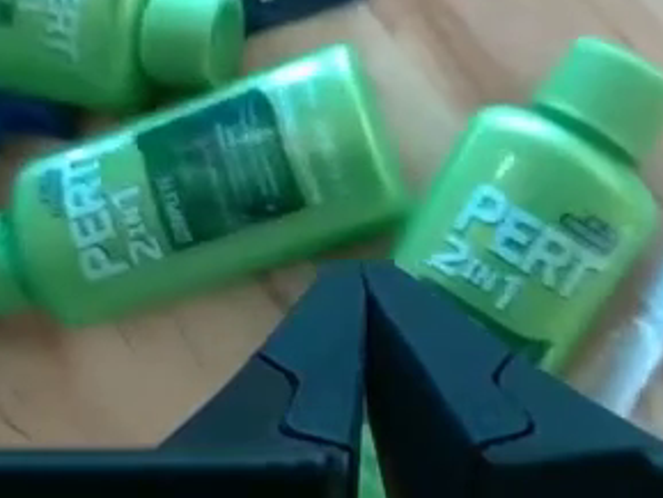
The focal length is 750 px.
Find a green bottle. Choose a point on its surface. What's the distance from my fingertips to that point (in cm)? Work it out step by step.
Where the fingertips would meet: pixel (372, 283), depth ≈ 10.9 cm
Green bottle: pixel (537, 226), depth ≈ 12.8 cm
Forward = object depth − fingertip depth = 12.8 − 10.9 = 1.9 cm
Right of the fingertips ≈ 3.0 cm
Down from the fingertips ≈ -0.7 cm
Total distance = √(forward² + right² + down²) = √(1.9² + 3.0² + (-0.7)²) = 3.6 cm
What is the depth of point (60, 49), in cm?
15.5
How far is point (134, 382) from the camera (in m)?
0.17
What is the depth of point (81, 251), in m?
0.15
